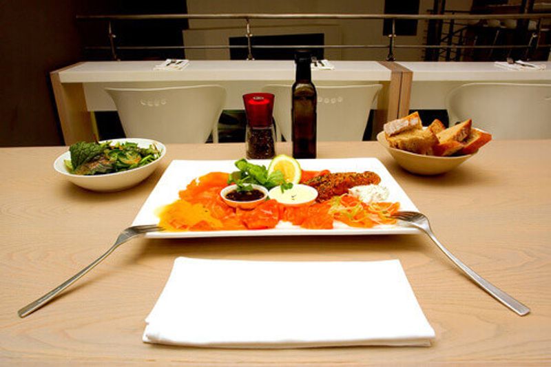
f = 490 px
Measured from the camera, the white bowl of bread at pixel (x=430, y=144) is 0.607 meters away.
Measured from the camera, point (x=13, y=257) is 0.475 meters away.
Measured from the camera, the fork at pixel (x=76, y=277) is 0.435 meters away.
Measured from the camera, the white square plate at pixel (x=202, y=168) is 0.650 meters away.
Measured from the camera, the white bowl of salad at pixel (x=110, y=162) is 0.596 meters away.
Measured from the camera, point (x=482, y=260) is 0.460 meters away.
